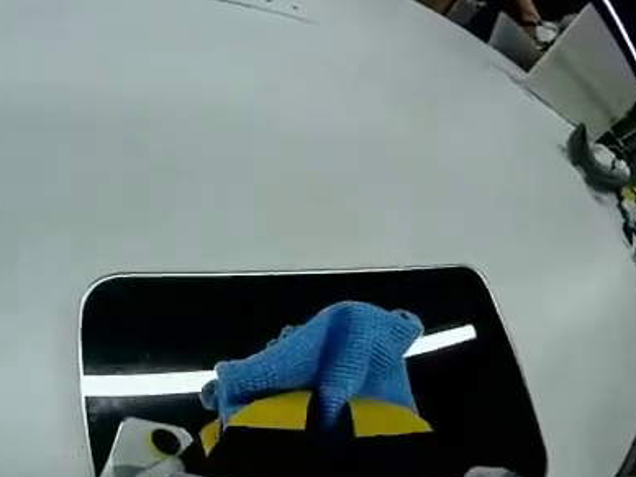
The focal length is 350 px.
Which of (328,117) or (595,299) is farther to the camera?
(595,299)

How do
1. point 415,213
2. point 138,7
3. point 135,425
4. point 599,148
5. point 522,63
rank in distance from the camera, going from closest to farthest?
point 135,425, point 415,213, point 138,7, point 599,148, point 522,63

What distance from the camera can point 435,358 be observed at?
16.8 cm

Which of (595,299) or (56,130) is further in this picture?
(595,299)

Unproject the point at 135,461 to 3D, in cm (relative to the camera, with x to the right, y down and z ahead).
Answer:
(-6.3, 7.5, 8.8)

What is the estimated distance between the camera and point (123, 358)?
10.8 cm

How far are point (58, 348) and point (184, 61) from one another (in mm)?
221

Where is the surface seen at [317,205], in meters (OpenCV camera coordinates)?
(0.000, -0.019, 0.197)

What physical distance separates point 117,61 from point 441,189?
27.3cm

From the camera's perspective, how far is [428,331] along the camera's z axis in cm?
17.6

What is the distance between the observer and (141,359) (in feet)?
0.363

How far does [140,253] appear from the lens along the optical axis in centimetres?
13.7

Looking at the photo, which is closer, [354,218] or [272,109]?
[354,218]

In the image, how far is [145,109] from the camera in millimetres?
185

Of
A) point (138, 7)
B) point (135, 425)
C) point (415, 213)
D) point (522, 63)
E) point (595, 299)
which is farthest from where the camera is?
point (522, 63)

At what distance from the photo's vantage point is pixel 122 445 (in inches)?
3.53

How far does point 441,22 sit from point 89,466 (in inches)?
46.88

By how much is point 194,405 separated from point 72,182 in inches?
4.74

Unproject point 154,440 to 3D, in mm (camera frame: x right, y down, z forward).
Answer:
(-57, 69, 96)

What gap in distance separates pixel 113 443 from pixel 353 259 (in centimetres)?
14.3

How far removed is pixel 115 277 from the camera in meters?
0.123

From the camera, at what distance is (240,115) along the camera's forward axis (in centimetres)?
21.5

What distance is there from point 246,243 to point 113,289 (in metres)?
0.066
